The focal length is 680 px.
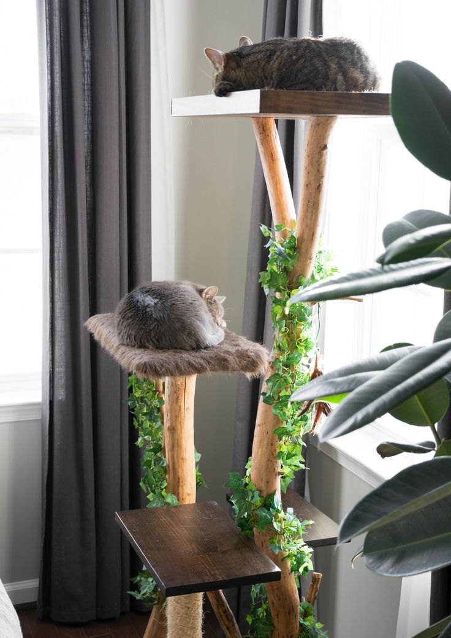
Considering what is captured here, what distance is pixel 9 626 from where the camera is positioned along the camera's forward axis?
3.58 ft

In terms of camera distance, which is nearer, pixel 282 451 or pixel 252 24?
pixel 282 451

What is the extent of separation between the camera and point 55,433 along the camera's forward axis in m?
2.49

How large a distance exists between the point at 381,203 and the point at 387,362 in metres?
1.66

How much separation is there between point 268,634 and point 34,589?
1.24 m

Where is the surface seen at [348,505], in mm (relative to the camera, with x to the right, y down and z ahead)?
(391, 595, 2178)

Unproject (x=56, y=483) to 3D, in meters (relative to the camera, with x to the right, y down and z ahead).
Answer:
(-0.62, 0.60, 2.52)

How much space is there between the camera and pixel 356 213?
236 centimetres

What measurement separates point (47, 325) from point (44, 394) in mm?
262

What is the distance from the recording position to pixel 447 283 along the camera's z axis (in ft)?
2.49

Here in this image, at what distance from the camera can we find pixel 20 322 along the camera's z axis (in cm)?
275

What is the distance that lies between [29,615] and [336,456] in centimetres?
139

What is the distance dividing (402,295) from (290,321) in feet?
2.44

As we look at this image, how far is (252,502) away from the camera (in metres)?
1.76

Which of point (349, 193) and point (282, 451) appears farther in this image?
point (349, 193)

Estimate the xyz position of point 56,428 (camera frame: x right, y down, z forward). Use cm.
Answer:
(-62, 40, 249)

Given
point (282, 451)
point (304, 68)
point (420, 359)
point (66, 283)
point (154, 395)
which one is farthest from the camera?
point (66, 283)

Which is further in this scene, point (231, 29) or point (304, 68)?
point (231, 29)

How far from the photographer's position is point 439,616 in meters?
1.42

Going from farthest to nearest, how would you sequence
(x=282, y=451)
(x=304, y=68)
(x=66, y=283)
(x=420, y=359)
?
(x=66, y=283) > (x=282, y=451) > (x=304, y=68) > (x=420, y=359)

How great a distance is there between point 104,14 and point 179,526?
170 centimetres

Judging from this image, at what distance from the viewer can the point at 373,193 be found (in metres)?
2.33

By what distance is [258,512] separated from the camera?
5.73 ft
